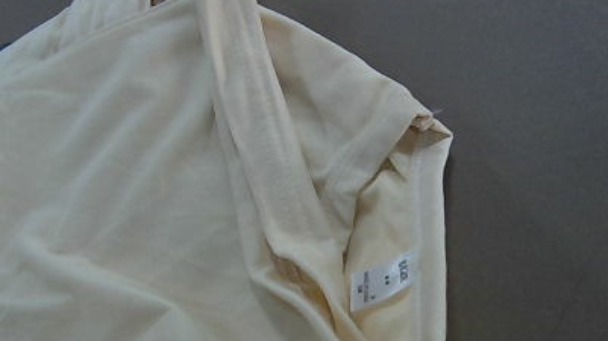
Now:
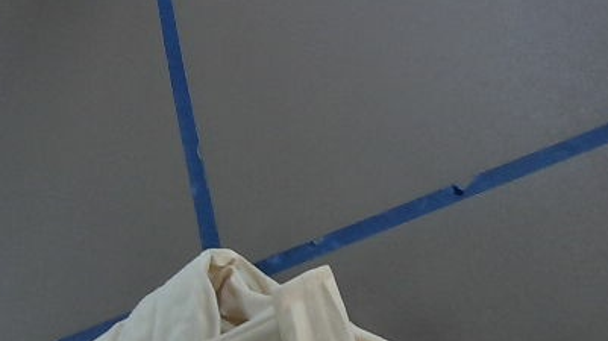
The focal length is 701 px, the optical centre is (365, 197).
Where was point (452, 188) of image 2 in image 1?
out of view
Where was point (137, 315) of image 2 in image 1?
out of view
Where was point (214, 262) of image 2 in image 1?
out of view
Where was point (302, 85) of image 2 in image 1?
out of view
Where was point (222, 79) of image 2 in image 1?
out of view
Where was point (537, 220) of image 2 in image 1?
out of view
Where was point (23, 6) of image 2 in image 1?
out of view
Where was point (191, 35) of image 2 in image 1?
out of view
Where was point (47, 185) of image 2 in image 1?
out of view
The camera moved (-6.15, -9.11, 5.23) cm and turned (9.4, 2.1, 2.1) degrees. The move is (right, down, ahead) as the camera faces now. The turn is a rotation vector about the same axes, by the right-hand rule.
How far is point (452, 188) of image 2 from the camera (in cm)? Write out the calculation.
In image 1: out of view, so can't triangulate
Estimated depth ≈ 33.9 cm
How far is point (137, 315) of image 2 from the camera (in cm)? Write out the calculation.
In image 1: out of view, so can't triangulate
Estimated depth ≈ 31.9 cm
